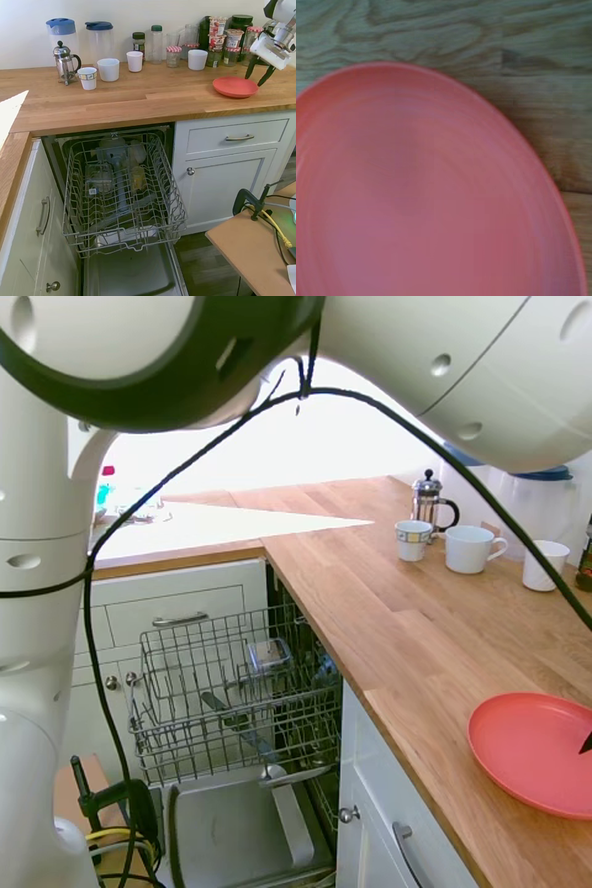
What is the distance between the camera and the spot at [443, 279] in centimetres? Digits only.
19.1
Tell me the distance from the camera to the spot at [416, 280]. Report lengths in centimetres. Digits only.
19.9
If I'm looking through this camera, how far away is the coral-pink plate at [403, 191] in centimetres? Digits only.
20.2
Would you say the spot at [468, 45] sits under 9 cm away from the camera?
No.
